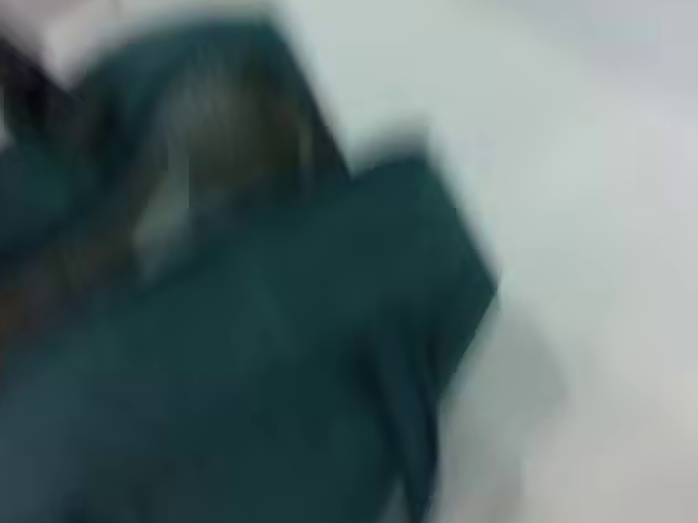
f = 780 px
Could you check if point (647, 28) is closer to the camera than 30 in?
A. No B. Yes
B.

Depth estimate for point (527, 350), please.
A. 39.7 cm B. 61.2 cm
A.

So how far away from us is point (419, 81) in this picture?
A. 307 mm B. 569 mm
B.

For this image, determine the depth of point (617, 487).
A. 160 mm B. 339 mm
B.

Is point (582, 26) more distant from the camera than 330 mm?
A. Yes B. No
A.

